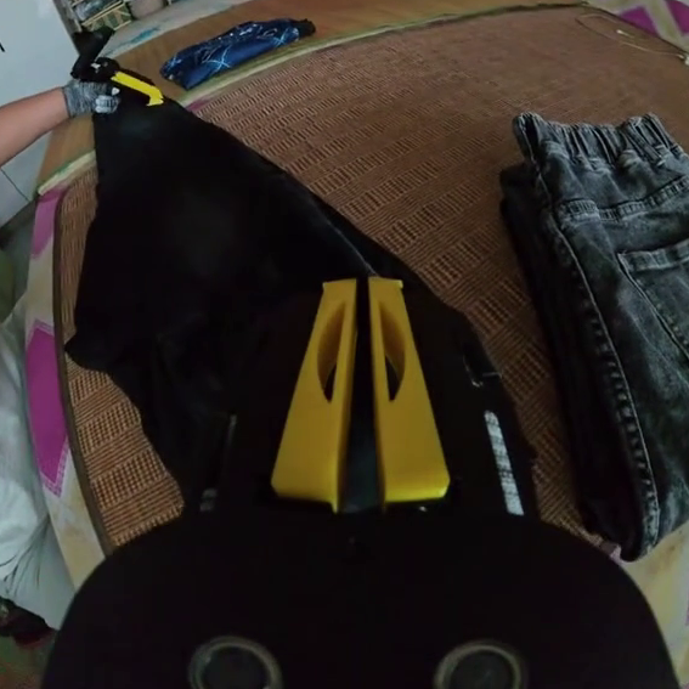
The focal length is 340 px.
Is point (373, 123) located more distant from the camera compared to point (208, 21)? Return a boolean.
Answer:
false
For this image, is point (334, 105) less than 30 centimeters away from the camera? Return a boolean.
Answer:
false
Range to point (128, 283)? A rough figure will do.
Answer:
43 centimeters
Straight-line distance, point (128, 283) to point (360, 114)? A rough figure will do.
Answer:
51 centimeters
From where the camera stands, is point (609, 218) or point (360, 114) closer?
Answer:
point (609, 218)
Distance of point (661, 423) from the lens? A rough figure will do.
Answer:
21 centimeters
